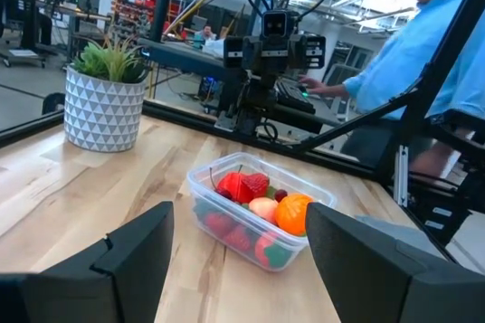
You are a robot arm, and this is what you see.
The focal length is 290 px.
If the strawberry at (218, 223) is tapped gently on its right side as the camera sees it, so it shifts a bit, are the small ribbed orange plastic pumpkin at (293, 205) and the strawberry at (218, 223) closer together or further apart afterwards? Answer: Further apart.
Would a person facing the camera see the strawberry at (218, 223) to the right of the small ribbed orange plastic pumpkin at (293, 205)? Answer: Yes.
